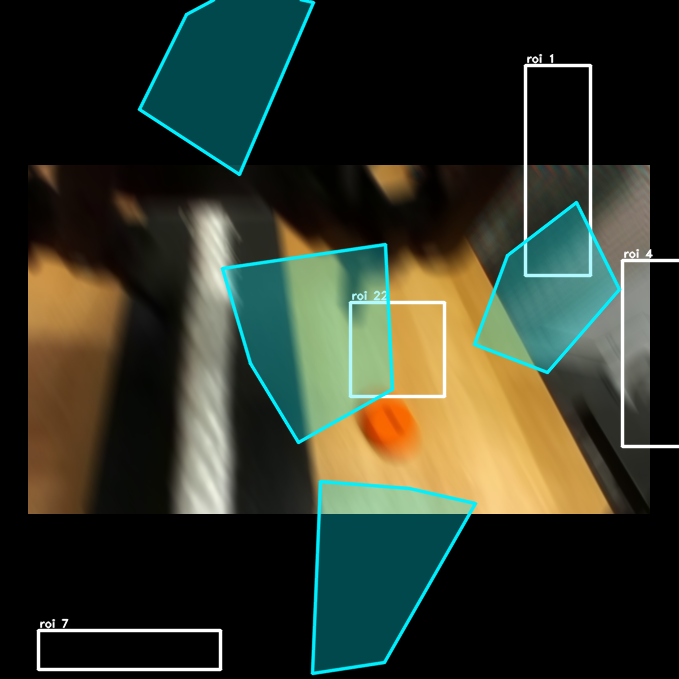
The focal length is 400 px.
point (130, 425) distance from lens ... 5.3 inches
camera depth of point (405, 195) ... 4.6 inches
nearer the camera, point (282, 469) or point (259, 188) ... Point (259, 188)
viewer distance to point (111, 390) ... 5.5 inches
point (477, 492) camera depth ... 10.3 inches
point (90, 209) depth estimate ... 3.4 inches
